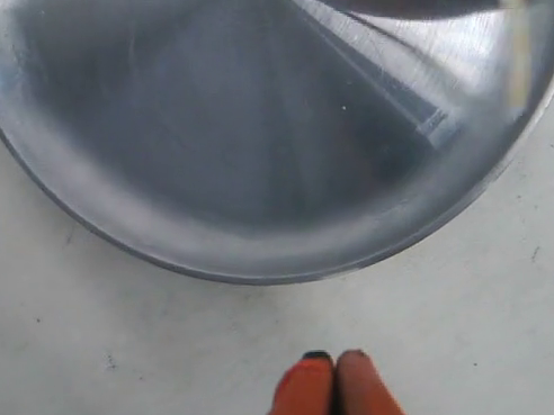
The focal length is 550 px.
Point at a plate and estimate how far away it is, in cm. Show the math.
Pixel: (256, 240)
Edges: (3, 141), (518, 141)
Apparent size = 518 - 3 = 515 px
Real size: about 22.5 cm
Depth = focal length * real size / apparent size = 550 * 22.5 / 515 = 24.0 cm
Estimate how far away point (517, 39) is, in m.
0.233
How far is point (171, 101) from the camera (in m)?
0.249
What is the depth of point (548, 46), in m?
0.231
